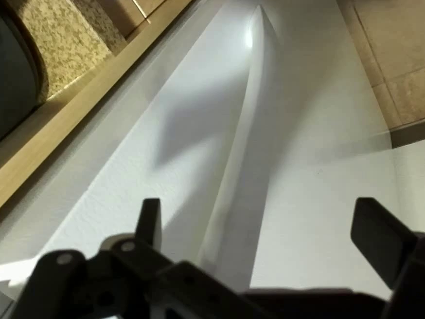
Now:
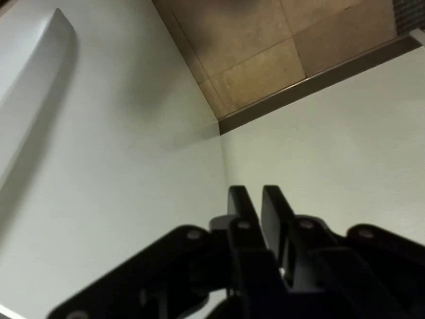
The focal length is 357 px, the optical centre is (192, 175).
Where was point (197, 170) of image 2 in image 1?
[375, 197]
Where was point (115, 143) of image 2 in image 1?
[310, 168]
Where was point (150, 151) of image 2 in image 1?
[338, 176]
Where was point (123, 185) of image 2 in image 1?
[318, 223]
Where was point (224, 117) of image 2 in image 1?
[397, 127]
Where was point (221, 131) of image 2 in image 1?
[393, 144]
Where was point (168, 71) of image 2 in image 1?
[346, 74]
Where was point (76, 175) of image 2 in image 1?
[280, 213]
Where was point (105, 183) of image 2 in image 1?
[304, 222]
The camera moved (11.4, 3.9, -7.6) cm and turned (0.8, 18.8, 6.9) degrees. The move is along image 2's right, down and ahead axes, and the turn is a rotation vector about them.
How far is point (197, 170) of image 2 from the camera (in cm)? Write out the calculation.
Same point in image 1: (375, 197)
Lens distortion: small
Corrected for the turn = (375, 197) rotated by (-0.8, -18.8, -6.9) degrees = (246, 186)
Parallax in x = 246 - 197 = 49 px
Pixels from centre = 246 - 192 = 54 px
Depth = (focal length * move right - pixels from centre * move ahead) / parallax = (357 * 11.4 - 54 * (-7.6)) / 49 = (4069.8 - (-410.4)) / 49 = 4480.2 / 49 = 91.4 cm
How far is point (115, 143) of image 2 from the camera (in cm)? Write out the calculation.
Same point in image 1: (310, 168)
Lens distortion: small
Corrected for the turn = (310, 168) rotated by (-0.8, -18.8, -6.9) degrees = (188, 167)
Parallax in x = 188 - 115 = 73 px
Pixels from centre = 188 - 192 = -4 px
Depth = (focal length * move right - pixels from centre * move ahead) / parallax = (357 * 11.4 - (-4) * (-7.6)) / 73 = (4069.8 - 30.4) / 73 = 4039.4 / 73 = 55.3 cm
